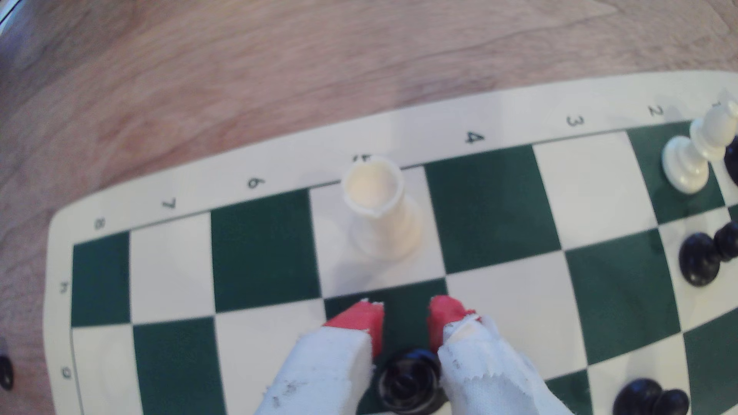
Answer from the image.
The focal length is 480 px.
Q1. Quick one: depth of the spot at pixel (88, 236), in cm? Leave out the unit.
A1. 16.1

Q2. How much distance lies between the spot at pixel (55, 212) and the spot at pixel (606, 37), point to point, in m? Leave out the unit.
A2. 0.257

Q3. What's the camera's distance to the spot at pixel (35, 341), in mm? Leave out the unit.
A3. 148

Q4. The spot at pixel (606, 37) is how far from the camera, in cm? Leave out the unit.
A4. 16.3

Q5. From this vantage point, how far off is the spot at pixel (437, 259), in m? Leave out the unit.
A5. 0.141

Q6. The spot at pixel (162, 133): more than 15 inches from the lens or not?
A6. No.

